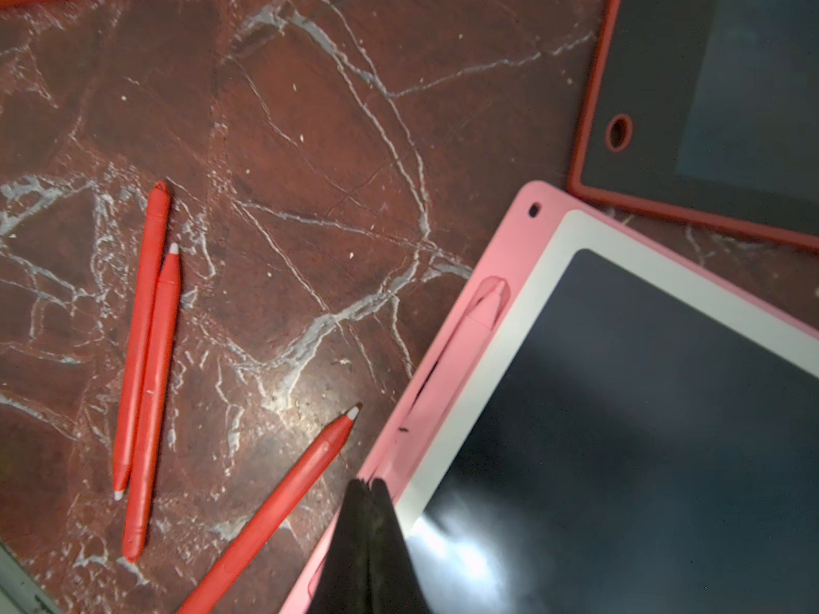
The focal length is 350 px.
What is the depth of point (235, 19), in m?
0.134
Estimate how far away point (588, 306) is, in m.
0.112
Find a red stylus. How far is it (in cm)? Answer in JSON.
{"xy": [169, 282], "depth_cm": 13.4}
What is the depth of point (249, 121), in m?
0.133
